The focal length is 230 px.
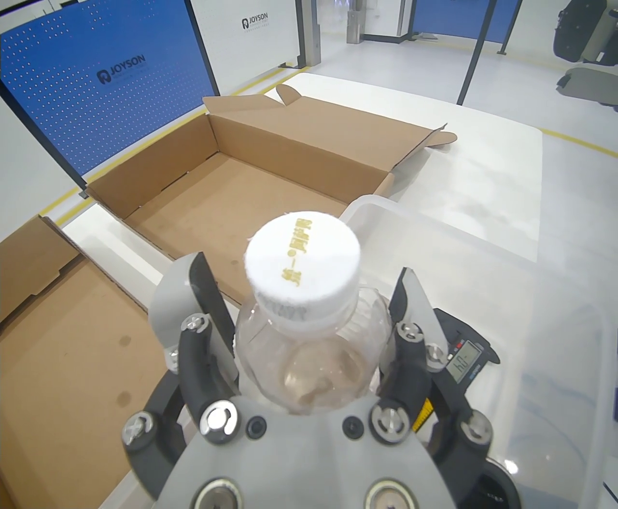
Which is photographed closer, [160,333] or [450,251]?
[160,333]

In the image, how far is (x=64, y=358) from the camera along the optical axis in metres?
0.225

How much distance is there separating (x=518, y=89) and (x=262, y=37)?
274.5 centimetres

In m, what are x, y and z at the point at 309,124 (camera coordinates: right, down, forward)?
(0.009, -0.228, 0.370)

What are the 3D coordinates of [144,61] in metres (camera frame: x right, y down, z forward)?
(-1.231, -1.558, 1.637)

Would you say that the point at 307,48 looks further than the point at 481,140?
Yes

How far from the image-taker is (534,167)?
36.5 centimetres

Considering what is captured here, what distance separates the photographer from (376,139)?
32.8 cm

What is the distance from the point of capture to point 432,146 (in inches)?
15.82

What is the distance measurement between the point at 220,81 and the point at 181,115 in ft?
1.820

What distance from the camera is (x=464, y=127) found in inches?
17.19

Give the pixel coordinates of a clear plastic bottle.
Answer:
(310, 347)

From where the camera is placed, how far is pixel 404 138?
0.343m

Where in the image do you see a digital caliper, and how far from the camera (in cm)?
(466, 360), 19.8 cm

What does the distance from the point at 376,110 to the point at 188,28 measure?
2.342 meters

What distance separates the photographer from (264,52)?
2.432m

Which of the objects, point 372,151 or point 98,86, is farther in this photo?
point 98,86

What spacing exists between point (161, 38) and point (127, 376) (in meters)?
2.533

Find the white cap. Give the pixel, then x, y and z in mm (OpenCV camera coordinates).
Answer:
(302, 261), at (-1, -1, 74)

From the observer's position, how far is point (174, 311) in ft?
0.310
